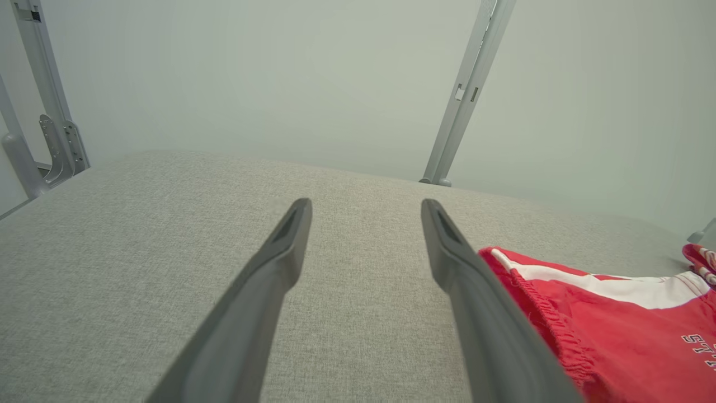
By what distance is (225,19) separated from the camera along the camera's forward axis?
1.679ft

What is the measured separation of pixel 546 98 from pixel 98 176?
30.51 inches

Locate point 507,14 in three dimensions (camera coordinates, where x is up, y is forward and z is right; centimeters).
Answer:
(33.9, 50.2, 28.3)

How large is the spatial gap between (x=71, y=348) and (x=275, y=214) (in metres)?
0.18

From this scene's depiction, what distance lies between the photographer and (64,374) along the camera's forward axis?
0.15 metres

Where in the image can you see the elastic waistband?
(537,303)

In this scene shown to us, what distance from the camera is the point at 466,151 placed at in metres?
0.64

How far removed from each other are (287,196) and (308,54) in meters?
0.35

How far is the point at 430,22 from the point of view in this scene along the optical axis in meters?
0.51

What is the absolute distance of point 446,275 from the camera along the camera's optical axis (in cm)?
8.4

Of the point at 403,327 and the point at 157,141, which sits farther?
the point at 157,141

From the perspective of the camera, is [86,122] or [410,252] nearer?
[410,252]

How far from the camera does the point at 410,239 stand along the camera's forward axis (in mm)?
306

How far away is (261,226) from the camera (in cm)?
27.8

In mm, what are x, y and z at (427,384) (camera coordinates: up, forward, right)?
(-132, 184, 48)

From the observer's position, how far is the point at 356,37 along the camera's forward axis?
0.53 meters

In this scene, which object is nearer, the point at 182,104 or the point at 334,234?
the point at 334,234

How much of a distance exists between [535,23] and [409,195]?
439mm

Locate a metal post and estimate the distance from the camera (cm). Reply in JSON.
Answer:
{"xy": [467, 90], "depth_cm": 56.6}
